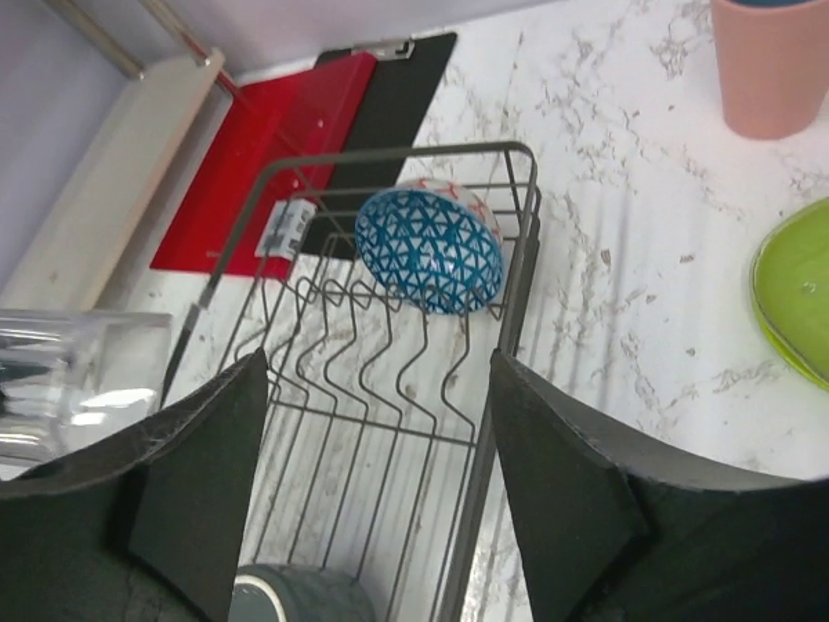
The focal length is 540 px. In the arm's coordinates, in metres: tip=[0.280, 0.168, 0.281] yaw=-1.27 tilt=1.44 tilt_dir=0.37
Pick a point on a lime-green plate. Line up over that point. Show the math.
Lime-green plate: at (802, 290)
Spot straight below the gripper: (567, 514)
Error right in the image ≈ 0.169 m
Error up in the image ≈ 0.116 m
Image right, in the arm's axes = (cos(yaw), sin(yaw)) = (cos(-1.27), sin(-1.27)) = (0.296, -0.955)
Image up, in the arm's axes = (-sin(yaw), cos(yaw)) = (0.955, 0.296)
Move = error right × image right + error up × image up = 0.169 × (0.296, -0.955) + 0.116 × (0.955, 0.296) = (0.161, -0.127) m
Goal = tip + move = (0.280, 0.168) + (0.161, -0.127) = (0.441, 0.041) m
Length of the move = √(0.161² + (-0.127)²) = 0.205 m
Lined up before the move (within 0.02 m)? 0.205 ≥ 0.02, so no
